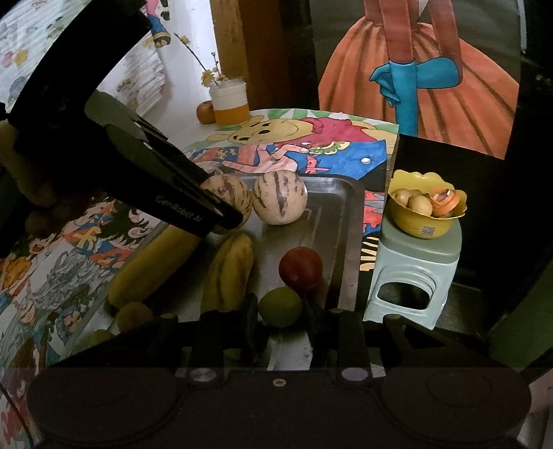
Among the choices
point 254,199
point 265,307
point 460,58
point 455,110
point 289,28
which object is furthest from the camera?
point 289,28

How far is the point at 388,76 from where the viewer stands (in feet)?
1.83

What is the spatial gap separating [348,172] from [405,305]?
1.887 ft

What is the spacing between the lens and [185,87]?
1.773 feet

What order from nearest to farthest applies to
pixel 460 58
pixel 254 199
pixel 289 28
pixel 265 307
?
pixel 265 307
pixel 254 199
pixel 460 58
pixel 289 28

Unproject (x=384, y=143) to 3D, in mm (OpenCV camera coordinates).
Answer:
(126, -114, 279)

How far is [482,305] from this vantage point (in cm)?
76.1

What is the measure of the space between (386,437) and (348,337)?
0.134ft

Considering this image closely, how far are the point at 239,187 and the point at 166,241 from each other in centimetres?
7.8

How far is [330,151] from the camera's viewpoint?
311 mm

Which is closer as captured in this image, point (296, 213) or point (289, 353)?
point (289, 353)

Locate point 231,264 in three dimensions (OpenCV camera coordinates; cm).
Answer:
(-3.2, 1.8, 17.2)

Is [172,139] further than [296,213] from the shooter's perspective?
Yes

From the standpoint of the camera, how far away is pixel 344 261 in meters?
0.18

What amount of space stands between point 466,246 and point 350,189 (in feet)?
2.56

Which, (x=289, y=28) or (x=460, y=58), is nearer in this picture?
(x=460, y=58)

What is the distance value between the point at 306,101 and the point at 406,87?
31.5 cm

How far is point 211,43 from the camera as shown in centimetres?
50.1

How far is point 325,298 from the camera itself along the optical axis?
6.82 inches

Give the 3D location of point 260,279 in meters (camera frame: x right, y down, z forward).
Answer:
(-0.015, 0.032, 0.197)

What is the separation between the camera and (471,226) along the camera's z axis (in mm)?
701

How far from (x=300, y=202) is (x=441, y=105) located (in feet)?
2.01

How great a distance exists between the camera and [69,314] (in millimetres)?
178
